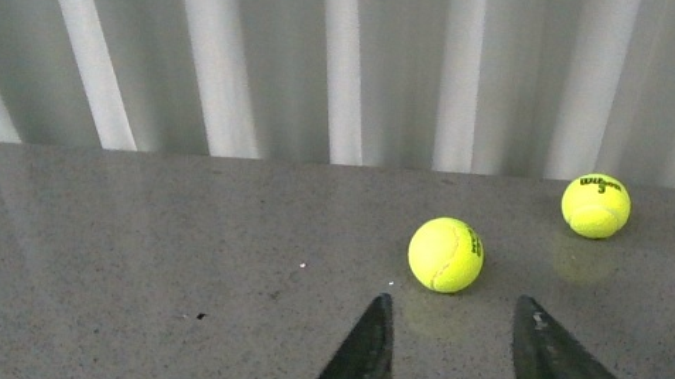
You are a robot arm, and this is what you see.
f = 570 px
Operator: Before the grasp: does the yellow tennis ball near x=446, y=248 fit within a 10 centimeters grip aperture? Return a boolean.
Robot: true
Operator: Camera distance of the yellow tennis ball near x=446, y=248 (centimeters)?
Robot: 48.8 centimeters
